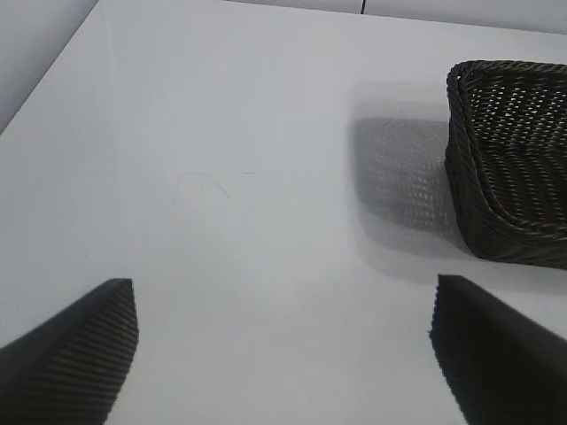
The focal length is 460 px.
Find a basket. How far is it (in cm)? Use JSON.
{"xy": [507, 150], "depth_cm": 49.6}
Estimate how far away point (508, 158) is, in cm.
48.8
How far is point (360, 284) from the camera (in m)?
0.393
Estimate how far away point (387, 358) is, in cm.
35.5
